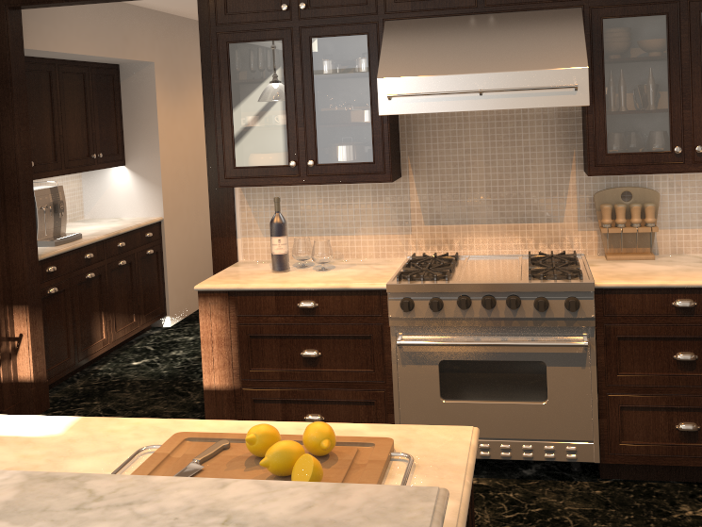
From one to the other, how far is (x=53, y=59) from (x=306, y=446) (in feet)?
15.3

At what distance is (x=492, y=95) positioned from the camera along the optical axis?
3596 millimetres

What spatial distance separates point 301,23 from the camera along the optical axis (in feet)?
13.2

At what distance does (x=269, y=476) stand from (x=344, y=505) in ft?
1.78

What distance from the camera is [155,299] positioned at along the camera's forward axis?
22.3ft

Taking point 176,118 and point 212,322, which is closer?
point 212,322

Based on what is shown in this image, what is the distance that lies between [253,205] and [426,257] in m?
1.01

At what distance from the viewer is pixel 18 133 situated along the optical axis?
479 centimetres

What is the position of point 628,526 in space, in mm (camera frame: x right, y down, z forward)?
(1102, 1034, 3454)

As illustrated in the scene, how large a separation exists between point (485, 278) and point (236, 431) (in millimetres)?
1892

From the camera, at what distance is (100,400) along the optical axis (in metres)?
5.31

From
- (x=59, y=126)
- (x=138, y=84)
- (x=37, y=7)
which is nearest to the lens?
(x=37, y=7)

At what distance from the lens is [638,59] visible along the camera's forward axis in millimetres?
3721

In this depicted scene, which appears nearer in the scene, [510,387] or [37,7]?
[510,387]

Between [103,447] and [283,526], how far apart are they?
0.98m

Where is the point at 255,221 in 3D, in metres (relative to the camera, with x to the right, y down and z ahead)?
(-0.52, -0.23, 4.57)

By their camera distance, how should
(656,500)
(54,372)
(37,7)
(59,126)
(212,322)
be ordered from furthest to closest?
1. (59,126)
2. (54,372)
3. (37,7)
4. (212,322)
5. (656,500)

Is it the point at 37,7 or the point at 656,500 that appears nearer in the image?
the point at 656,500

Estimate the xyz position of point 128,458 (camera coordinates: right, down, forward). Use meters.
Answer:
(-0.51, 0.45, 2.02)

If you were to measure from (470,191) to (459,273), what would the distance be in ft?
1.88

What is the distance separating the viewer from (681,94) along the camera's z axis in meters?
3.71

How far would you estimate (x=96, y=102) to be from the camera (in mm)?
6333

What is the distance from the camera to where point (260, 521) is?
1.32 meters
